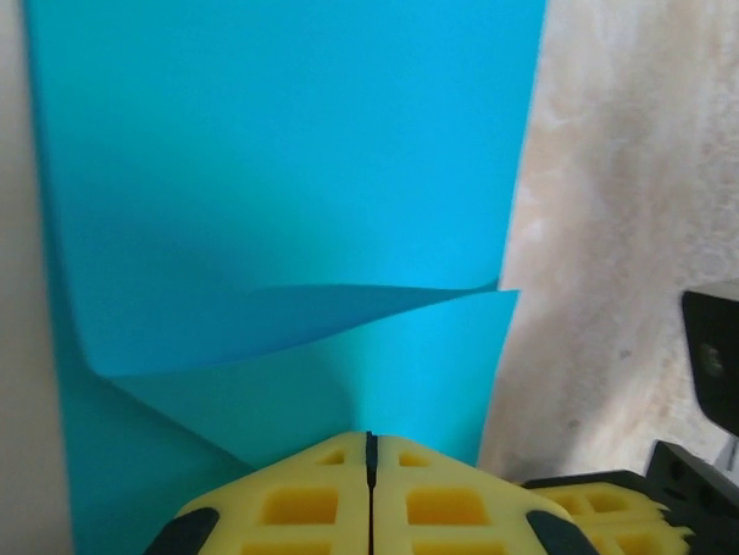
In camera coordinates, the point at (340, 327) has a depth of 3.7 inches.
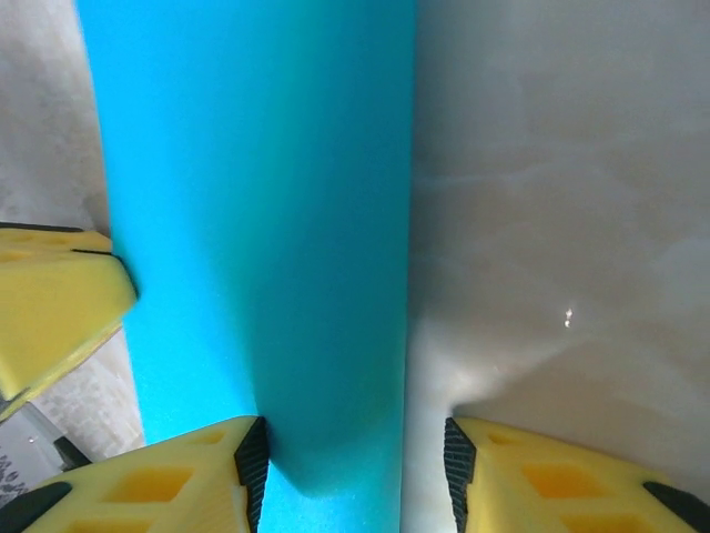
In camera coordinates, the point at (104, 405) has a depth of 10.8 inches.
